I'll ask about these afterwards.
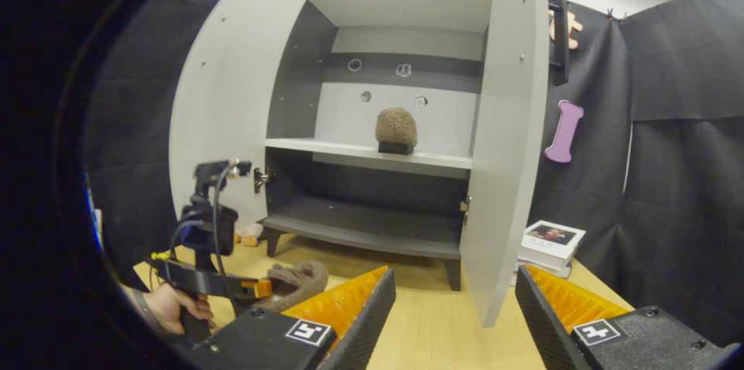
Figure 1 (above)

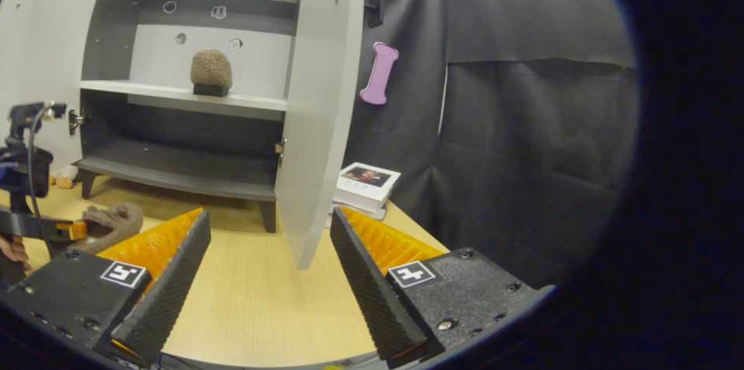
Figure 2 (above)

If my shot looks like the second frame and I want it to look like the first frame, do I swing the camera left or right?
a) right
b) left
b
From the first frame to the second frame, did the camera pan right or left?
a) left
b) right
b
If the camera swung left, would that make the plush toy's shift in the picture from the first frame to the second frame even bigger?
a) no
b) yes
a
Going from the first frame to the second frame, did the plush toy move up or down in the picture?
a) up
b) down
a
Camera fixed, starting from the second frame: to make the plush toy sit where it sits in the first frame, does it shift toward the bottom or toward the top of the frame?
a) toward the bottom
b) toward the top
a
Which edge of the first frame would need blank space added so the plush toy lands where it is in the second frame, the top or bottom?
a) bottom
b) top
a
